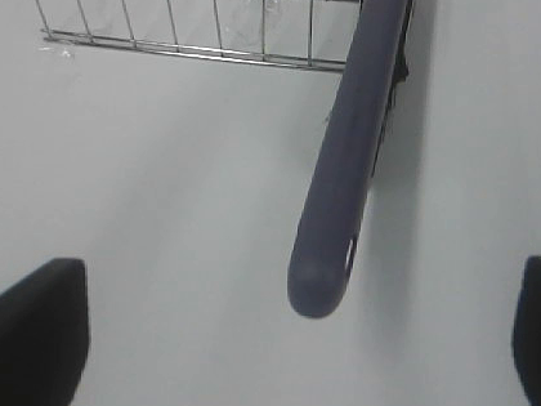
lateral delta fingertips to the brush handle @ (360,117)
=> I'd say 3.4 centimeters to the right.
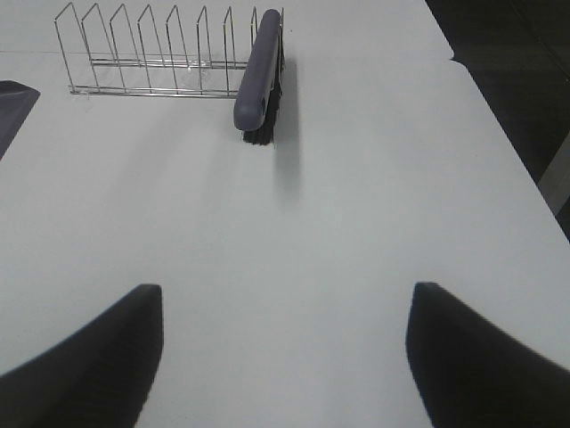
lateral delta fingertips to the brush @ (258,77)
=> I'd say 1.9 centimeters to the left.
